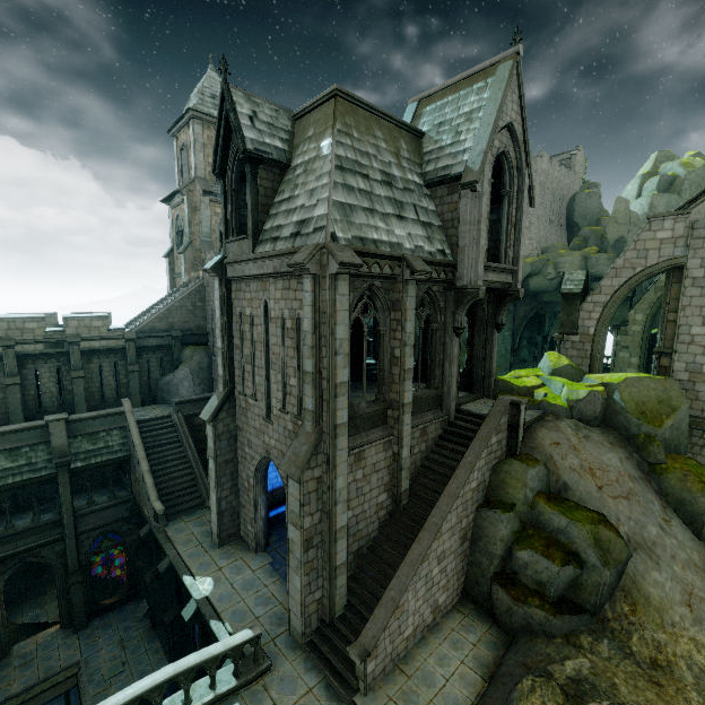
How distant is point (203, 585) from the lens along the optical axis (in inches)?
565

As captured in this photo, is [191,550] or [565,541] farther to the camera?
[191,550]

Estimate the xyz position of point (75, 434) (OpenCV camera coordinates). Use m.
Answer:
(-14.94, 4.41, 19.65)

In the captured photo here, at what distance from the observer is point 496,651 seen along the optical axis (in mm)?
11533

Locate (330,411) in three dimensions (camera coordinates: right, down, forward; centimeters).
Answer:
(-66, 179, 1091)

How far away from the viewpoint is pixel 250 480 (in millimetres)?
15915

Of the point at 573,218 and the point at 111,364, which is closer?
the point at 111,364

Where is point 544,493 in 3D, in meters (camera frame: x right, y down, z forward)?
(7.15, 5.24, 13.43)

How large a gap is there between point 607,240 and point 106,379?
46354 mm

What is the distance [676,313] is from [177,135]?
37.9 meters

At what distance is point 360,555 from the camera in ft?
42.9

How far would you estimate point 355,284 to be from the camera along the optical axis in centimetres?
1180

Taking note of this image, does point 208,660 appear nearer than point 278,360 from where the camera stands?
Yes

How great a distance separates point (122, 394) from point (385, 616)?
70.3 feet

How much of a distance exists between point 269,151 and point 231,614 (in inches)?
666

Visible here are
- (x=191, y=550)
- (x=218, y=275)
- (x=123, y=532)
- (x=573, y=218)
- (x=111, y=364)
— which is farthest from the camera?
(x=573, y=218)

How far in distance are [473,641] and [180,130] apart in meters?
39.1

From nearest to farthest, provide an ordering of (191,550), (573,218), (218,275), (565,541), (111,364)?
(565,541), (218,275), (191,550), (111,364), (573,218)

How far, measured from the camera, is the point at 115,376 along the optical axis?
2378 cm

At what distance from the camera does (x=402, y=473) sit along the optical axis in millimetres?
13645

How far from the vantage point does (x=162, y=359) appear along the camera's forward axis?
25.3 meters

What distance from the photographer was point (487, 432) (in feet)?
45.2

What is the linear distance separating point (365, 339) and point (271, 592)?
1047 centimetres
